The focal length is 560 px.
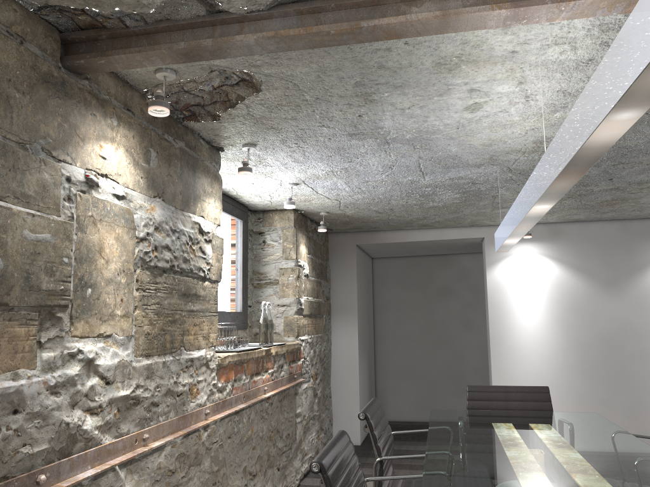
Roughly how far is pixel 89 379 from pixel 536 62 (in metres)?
1.88

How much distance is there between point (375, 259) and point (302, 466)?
328 cm

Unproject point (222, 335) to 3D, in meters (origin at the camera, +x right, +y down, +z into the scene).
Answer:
(-0.58, 0.52, 3.17)

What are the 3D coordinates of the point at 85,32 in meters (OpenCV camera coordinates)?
(-0.76, -0.67, 1.78)

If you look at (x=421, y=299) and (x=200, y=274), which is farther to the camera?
(x=421, y=299)

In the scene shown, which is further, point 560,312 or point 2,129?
point 560,312

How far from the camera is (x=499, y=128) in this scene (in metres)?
2.73

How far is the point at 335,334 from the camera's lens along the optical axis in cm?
578

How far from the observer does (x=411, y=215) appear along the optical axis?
16.5 ft

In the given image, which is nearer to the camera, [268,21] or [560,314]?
[268,21]

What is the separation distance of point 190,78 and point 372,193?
2.16m

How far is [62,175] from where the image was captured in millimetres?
1750

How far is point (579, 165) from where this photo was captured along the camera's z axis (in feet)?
4.73

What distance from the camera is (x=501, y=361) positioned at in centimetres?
542

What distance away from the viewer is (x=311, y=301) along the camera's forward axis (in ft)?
16.2

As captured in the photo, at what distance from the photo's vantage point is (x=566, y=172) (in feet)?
4.97

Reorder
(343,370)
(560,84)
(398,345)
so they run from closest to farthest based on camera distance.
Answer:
(560,84) → (343,370) → (398,345)

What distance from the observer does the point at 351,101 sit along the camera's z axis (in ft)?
7.73

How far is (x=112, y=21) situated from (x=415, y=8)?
36.3 inches

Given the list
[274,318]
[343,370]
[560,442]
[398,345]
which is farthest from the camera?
[398,345]

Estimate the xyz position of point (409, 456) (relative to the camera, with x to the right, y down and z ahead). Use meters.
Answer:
(0.36, 0.90, 2.38)

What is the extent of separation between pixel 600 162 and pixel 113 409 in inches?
116

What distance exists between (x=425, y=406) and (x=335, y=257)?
7.66 feet
